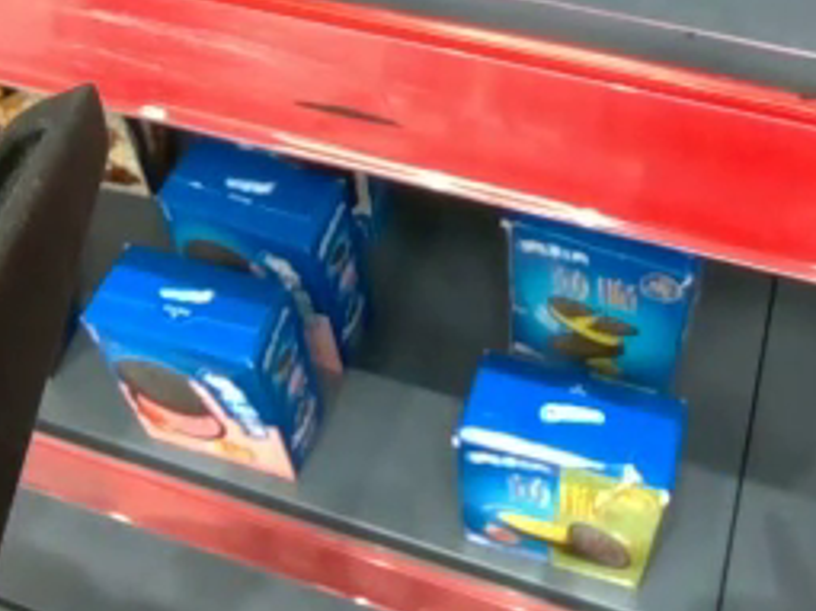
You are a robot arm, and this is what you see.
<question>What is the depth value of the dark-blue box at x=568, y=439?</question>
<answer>around 49.4 centimeters</answer>
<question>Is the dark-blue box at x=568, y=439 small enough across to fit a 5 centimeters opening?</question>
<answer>no</answer>
